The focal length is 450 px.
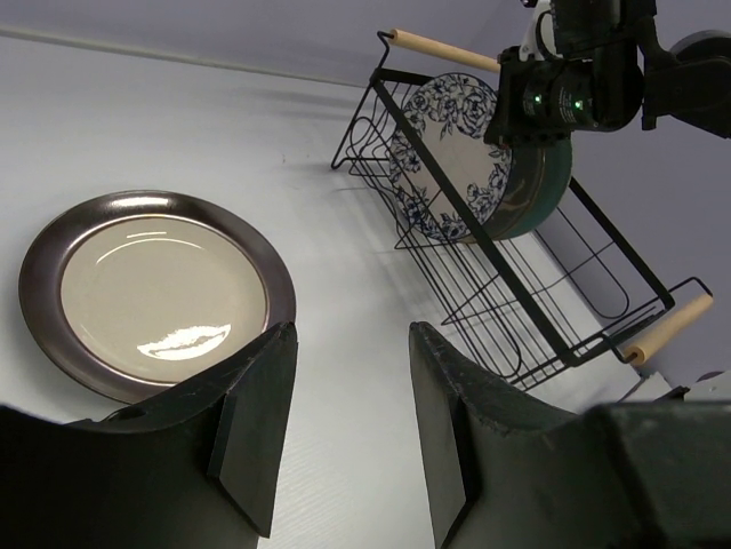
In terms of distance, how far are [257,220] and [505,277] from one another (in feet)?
0.935

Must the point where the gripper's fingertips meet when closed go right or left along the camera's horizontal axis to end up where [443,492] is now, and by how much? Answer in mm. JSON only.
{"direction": "right", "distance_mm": 20}

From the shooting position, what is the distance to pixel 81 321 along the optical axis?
0.337 m

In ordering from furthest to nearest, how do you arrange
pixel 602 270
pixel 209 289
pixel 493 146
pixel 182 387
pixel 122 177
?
pixel 602 270, pixel 493 146, pixel 122 177, pixel 209 289, pixel 182 387

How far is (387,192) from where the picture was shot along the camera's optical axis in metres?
0.689

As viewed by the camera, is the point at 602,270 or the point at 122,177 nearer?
the point at 122,177

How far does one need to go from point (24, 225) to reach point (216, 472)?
42.0cm

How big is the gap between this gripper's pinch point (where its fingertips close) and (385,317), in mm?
385

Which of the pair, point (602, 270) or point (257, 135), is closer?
point (257, 135)

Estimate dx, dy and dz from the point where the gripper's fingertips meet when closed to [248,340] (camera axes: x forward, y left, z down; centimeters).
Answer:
(25.5, 10.3, 3.7)

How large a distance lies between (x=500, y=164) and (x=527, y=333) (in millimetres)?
264

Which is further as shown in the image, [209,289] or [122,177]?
[122,177]

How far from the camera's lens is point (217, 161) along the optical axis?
0.544 meters

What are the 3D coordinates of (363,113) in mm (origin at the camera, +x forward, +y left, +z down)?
(790, 9, -296)

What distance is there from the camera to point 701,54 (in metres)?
0.313

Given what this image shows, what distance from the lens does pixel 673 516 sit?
0.096 ft

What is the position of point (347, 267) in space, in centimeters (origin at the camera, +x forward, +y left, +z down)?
(55.1, 2.6, -1.7)

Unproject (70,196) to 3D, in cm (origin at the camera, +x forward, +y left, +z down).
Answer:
(42.1, 28.4, -8.1)

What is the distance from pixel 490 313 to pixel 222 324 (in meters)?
0.388

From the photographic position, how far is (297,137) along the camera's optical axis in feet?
2.152

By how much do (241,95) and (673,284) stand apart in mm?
757

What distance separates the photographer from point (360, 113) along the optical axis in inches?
30.85

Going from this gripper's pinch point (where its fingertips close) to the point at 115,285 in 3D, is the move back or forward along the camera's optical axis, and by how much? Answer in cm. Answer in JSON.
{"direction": "forward", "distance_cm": 22.1}

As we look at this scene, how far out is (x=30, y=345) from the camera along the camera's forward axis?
0.333 meters

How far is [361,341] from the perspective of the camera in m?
0.493

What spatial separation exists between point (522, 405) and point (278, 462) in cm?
7.3

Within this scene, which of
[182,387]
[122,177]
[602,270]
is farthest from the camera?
[602,270]
